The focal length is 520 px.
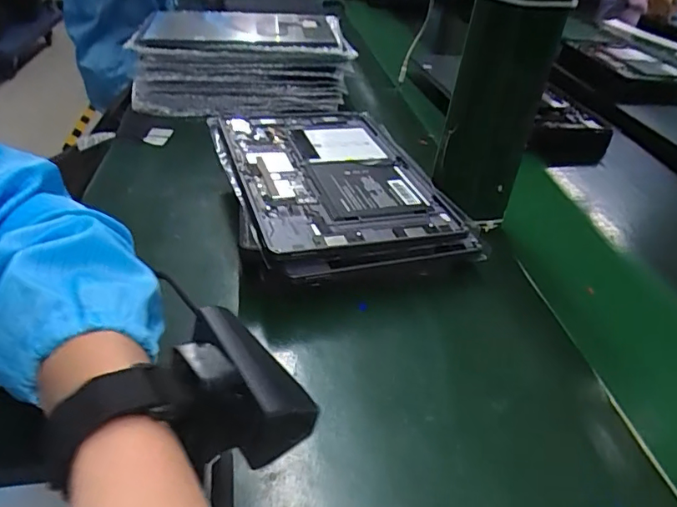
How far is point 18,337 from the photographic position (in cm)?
22.3

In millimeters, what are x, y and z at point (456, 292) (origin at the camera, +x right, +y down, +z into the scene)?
(95, 31, 419)

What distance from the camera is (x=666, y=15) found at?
4.124 ft

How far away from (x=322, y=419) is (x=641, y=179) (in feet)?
1.848

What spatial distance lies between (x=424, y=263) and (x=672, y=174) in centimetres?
44.9

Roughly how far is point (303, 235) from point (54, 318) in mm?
202

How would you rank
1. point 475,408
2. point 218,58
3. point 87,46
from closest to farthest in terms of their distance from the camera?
point 475,408 < point 218,58 < point 87,46

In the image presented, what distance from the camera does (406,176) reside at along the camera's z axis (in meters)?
0.492

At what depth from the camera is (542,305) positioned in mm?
418

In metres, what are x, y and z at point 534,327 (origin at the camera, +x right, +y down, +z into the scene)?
(0.147, 0.055, 0.391)

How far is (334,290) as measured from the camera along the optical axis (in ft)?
1.296

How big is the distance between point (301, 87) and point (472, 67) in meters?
0.322

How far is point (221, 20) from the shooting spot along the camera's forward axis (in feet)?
2.699

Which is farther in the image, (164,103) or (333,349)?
(164,103)

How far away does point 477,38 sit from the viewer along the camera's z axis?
407mm

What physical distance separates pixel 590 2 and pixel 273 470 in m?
1.521

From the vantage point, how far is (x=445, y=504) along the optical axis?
11.19 inches

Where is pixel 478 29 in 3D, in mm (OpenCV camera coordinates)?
(108, -172, 400)

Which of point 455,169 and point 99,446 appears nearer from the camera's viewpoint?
point 99,446

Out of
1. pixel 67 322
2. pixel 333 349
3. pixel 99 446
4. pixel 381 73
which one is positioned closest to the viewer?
pixel 99 446

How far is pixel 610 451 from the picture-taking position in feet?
1.023

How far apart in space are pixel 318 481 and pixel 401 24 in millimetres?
1053

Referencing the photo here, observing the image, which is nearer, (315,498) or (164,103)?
(315,498)
